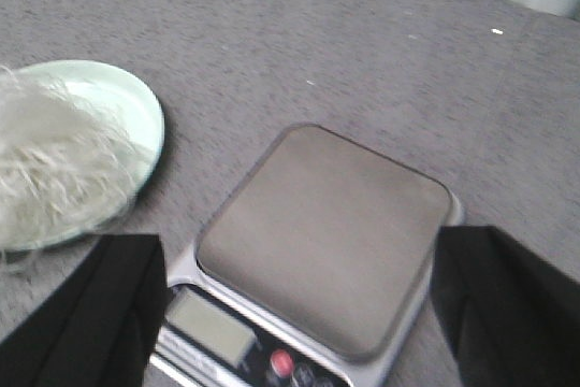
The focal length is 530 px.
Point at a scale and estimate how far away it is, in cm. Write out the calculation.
Location: (301, 287)
Endpoints: (203, 232), (407, 331)
Span in the image = sqrt((407 - 203)^2 + (331 - 232)^2) = 227 px
True span: about 14.0 cm
Depth = focal length * true span / span in the image = 530 * 14.0 / 227 = 32.7 cm
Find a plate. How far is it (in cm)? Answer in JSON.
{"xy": [107, 86], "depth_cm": 46.4}
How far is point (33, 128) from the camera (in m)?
0.363
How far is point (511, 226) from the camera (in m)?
0.390
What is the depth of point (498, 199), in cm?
40.4
